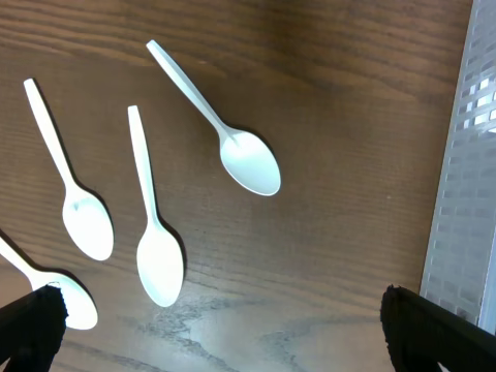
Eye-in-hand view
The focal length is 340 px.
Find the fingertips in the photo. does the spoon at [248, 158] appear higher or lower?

higher

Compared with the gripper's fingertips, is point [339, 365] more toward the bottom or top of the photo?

bottom

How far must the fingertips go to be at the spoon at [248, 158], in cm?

19.0 cm

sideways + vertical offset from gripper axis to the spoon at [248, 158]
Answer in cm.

right 2.4 cm / down 2.8 cm

